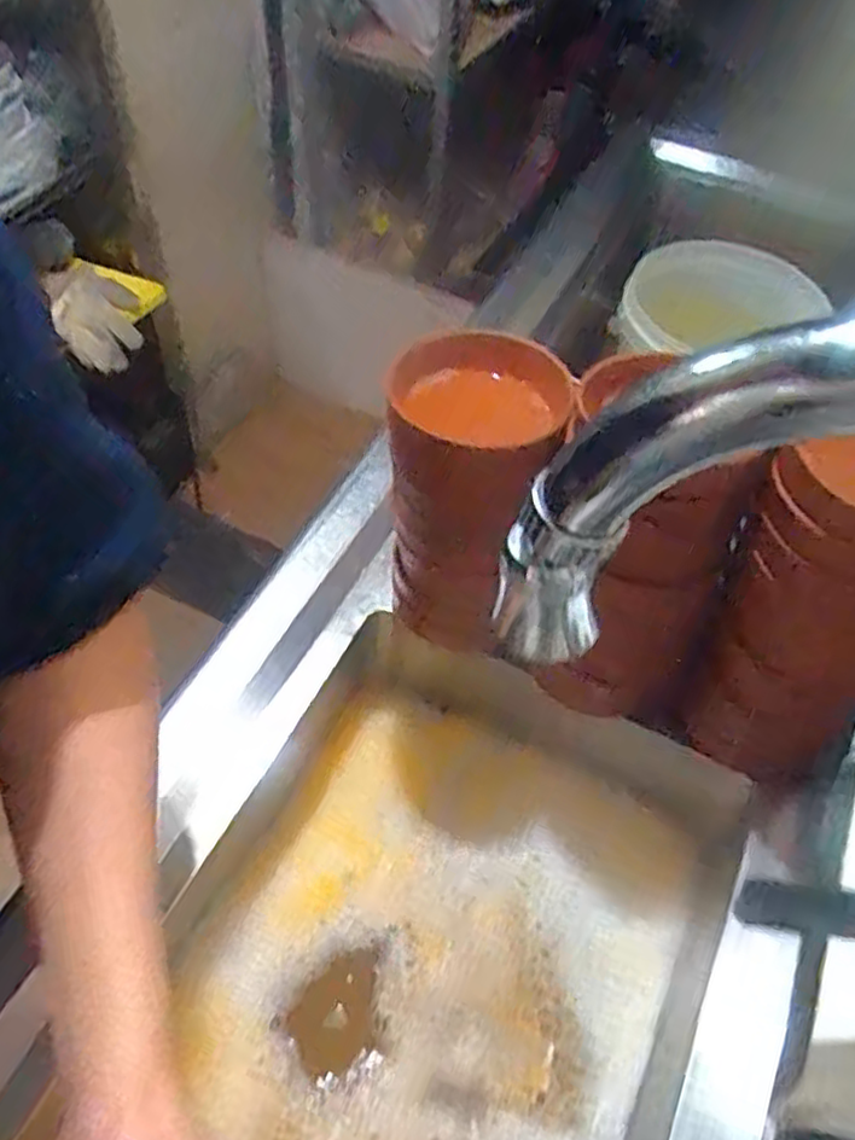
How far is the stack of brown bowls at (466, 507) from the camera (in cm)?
56.3
